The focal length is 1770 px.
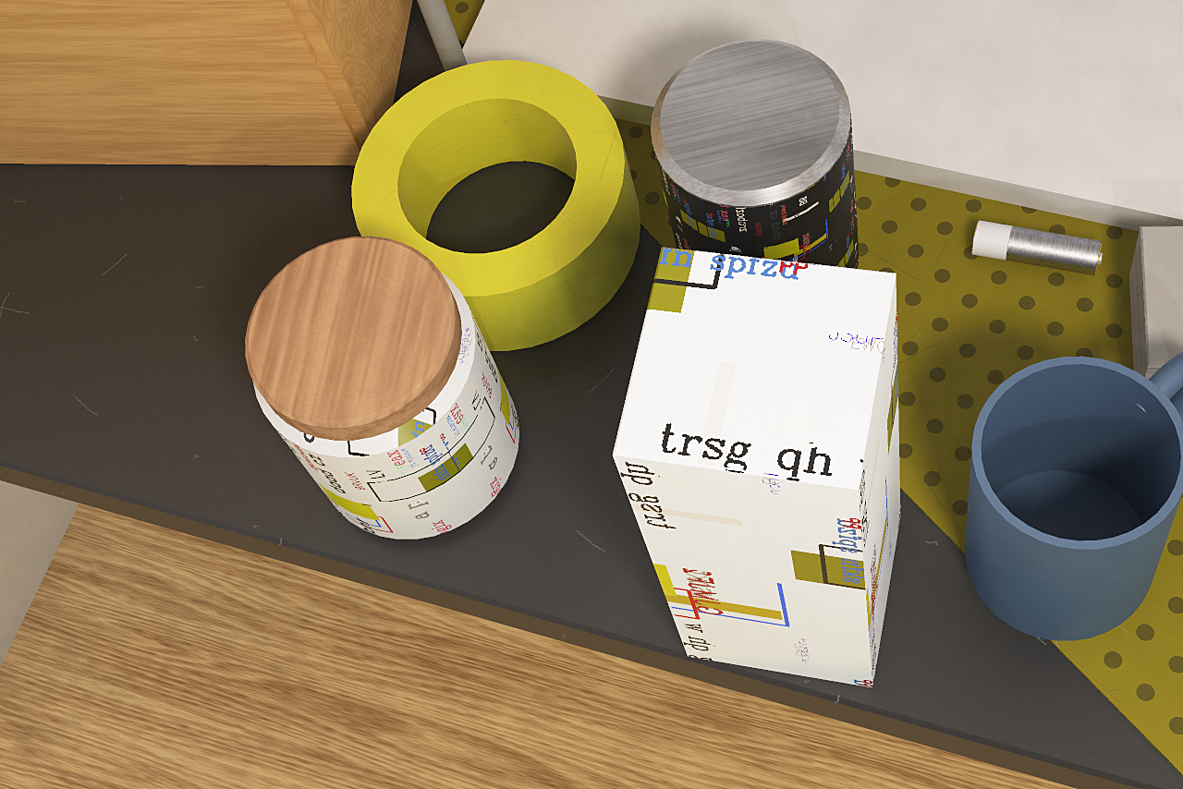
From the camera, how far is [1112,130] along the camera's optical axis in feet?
2.40

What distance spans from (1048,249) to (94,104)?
41.6cm

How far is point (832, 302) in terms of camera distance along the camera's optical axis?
520 millimetres

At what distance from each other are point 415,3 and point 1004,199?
0.969 ft

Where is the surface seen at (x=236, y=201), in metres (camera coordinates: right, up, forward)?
(-0.162, 0.088, 0.811)

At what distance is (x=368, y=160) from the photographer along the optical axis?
0.75 metres

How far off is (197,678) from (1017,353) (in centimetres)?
104.7

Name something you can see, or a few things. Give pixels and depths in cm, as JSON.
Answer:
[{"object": "box", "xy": [768, 458], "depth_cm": 50.2}]

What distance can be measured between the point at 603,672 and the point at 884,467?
0.97 m

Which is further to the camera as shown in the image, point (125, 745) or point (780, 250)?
point (125, 745)

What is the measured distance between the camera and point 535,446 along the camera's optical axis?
73.1 cm

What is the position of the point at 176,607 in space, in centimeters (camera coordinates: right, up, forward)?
(-37.8, -19.4, 161.3)

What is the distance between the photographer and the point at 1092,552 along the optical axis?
576mm

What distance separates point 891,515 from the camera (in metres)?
0.64

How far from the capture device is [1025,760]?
2.138ft

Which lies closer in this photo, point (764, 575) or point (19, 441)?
point (764, 575)

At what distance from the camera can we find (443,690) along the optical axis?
153.7 centimetres
